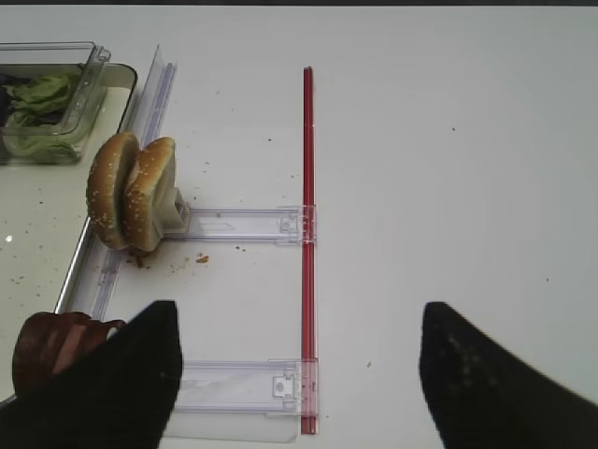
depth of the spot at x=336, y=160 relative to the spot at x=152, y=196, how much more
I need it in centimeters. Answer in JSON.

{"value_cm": 12.5}

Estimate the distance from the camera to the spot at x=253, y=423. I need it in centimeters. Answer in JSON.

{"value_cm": 31.1}

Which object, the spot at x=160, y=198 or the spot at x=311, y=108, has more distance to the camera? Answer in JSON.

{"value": "spot at x=311, y=108"}

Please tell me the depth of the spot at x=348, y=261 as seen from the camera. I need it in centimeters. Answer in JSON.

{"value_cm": 38.7}

